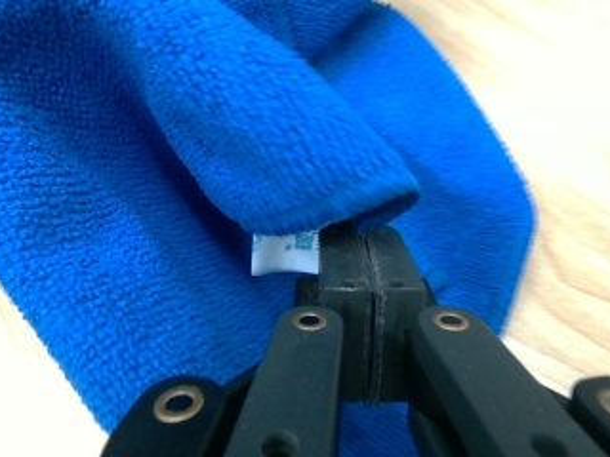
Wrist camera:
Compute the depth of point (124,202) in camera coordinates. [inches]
The depth is 4.1 inches.
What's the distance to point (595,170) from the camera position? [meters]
Somewhere near 0.136 meters.
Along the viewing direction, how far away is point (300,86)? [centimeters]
Point (300,86) sits about 8.6 centimeters away.
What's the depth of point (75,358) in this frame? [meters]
0.087 meters or so.
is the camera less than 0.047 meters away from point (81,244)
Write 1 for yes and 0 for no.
0
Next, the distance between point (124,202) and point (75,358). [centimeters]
They're about 3.8 centimeters apart.
